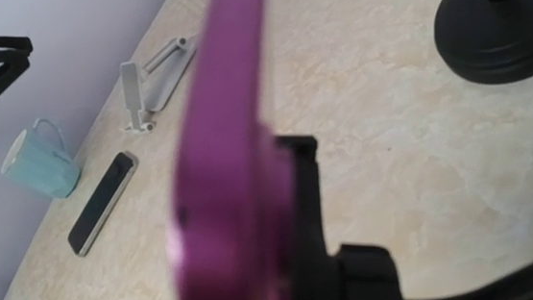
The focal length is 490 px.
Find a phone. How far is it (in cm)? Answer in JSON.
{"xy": [97, 210], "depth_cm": 62.9}
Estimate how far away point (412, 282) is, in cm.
26.9
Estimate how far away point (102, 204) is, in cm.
62.8
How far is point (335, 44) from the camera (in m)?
0.436
